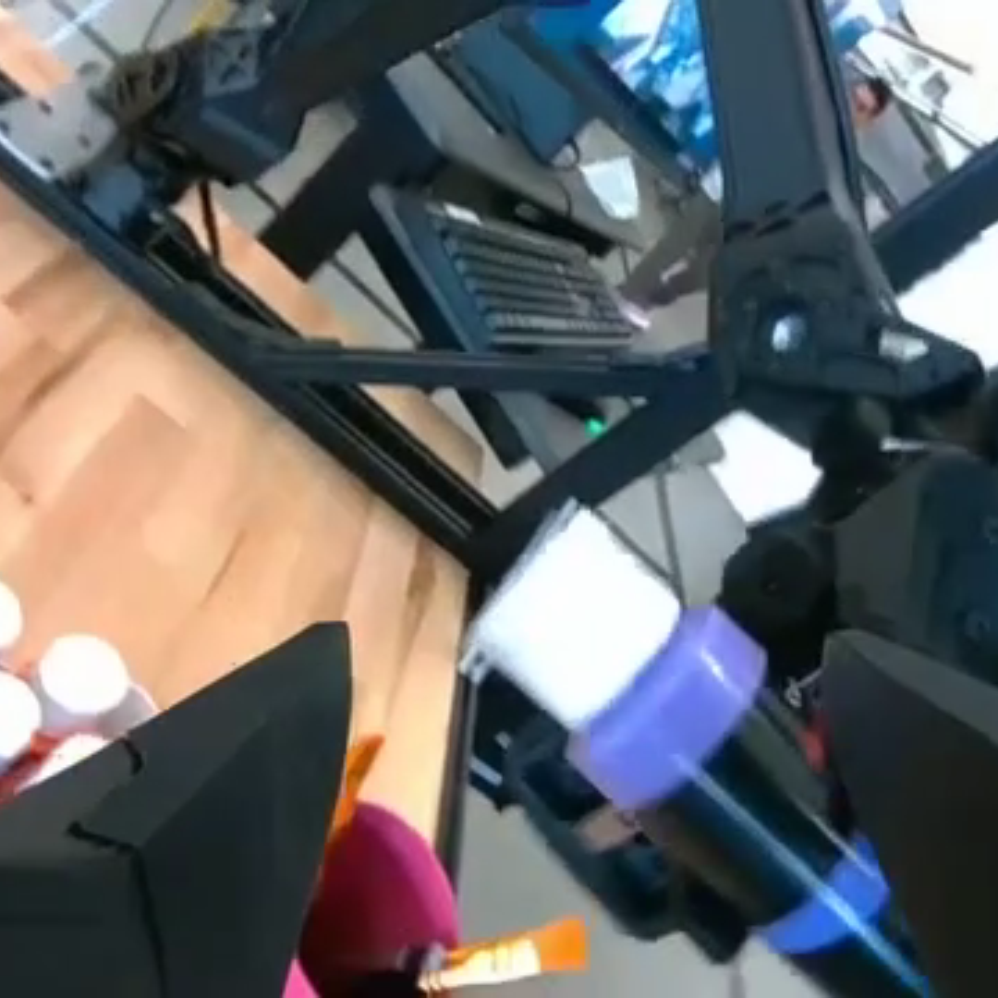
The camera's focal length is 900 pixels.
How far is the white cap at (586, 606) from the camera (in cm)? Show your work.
True size ≈ 2.8 cm
Endpoints: (520, 686), (632, 552)
Apparent size = √((632 − 520)² + (686 − 552)²) = 175 px
Depth = focal length × true size / apparent size = 900 × 2.8 / 175 = 14.4 cm
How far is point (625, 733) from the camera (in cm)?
13.8
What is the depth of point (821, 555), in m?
0.203
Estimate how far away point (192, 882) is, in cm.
6.6
